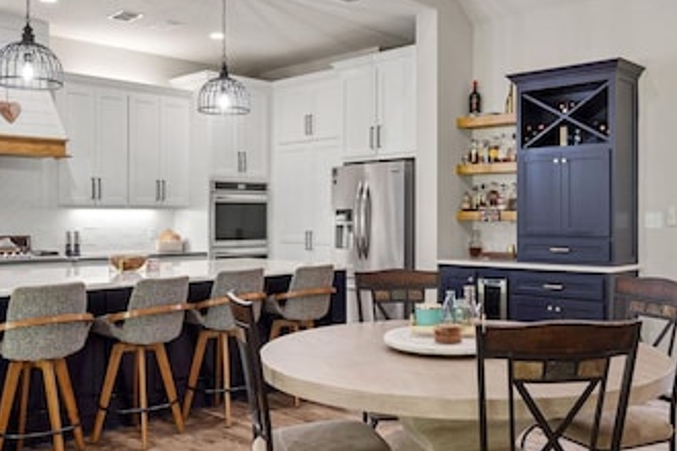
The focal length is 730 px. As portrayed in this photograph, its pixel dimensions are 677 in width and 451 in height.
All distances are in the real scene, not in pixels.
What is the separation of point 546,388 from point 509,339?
318 mm

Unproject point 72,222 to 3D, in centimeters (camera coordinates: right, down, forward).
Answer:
(-250, -3, 695)

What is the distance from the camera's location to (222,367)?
4.58 metres

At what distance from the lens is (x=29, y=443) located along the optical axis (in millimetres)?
3968

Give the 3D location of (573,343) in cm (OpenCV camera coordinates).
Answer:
(59, 30, 184)

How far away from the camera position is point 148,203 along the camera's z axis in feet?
23.4

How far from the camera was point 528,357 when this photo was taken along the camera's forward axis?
1.81m

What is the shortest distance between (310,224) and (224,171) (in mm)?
1035

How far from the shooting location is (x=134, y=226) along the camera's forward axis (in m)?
7.35

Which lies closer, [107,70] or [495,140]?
[495,140]

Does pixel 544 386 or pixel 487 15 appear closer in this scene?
pixel 544 386

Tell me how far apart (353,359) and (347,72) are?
4.74 meters

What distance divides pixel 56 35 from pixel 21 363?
4239 millimetres

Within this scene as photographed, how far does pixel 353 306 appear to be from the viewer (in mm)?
6580

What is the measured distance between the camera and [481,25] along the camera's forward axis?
6166mm

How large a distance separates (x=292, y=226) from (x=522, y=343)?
5.70 metres

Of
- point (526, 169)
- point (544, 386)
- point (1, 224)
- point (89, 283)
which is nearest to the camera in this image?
point (544, 386)

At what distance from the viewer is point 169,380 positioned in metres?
4.04

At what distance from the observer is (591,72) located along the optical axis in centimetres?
513

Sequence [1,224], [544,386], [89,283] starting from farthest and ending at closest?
[1,224]
[89,283]
[544,386]

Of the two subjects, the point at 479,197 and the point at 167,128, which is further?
the point at 167,128

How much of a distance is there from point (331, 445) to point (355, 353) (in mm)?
312

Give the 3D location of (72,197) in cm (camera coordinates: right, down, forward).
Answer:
(-240, -25, 669)
